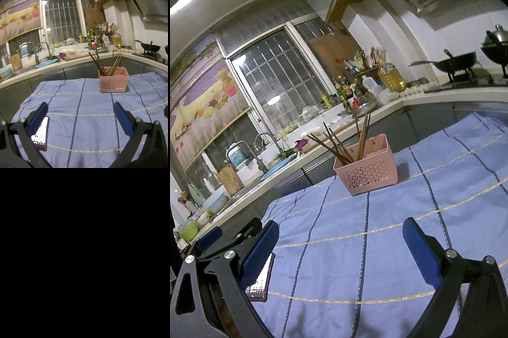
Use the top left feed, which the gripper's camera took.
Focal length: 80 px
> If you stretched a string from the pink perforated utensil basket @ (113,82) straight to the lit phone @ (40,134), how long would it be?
Just about 422 millimetres.
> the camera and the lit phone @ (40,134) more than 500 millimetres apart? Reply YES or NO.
NO
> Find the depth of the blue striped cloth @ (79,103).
It's about 388 millimetres away.
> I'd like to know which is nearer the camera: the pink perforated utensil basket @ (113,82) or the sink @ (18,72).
That would be the pink perforated utensil basket.
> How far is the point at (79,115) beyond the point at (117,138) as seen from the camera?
Close to 109 millimetres.
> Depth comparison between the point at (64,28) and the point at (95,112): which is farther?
The point at (64,28), it's more distant.
